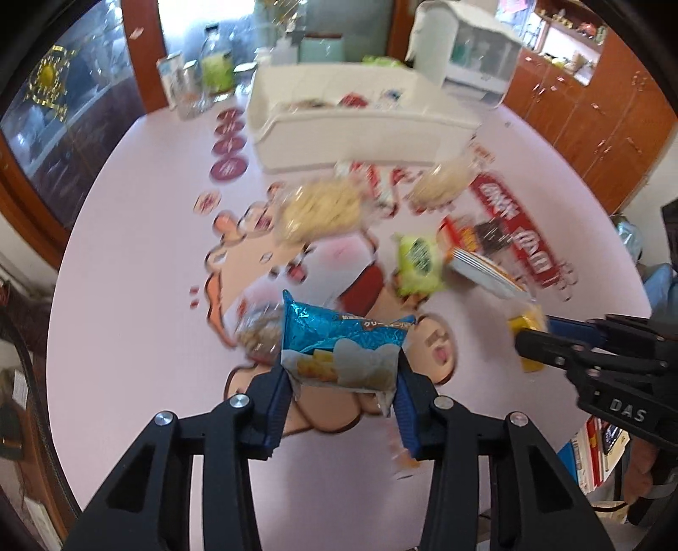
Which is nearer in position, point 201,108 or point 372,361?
point 372,361

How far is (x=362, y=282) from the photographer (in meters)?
0.243

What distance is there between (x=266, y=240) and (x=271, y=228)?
0.016 metres

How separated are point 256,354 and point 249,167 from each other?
0.845 feet

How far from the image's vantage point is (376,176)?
0.964 feet

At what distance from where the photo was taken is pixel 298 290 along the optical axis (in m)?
0.235

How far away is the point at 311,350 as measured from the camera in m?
0.097

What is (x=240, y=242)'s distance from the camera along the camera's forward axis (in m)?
0.255

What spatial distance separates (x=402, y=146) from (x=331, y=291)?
0.222 metres

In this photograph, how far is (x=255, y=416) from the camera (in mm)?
70

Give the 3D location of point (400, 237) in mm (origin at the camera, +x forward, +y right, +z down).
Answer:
(270, 67, -53)

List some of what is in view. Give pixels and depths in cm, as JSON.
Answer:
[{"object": "blue snack packet", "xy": [343, 343], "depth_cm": 9.7}, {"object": "pink tabletop", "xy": [126, 262], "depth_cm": 23.6}, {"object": "white bin", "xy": [359, 114], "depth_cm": 24.8}]

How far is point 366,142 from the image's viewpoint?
0.947 feet

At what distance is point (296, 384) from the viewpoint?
10.2cm

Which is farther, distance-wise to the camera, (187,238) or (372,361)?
(187,238)

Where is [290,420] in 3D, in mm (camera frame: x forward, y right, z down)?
(183, -37, 104)

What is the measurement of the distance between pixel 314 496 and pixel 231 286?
19.9 centimetres

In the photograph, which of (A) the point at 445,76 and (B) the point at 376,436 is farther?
(A) the point at 445,76
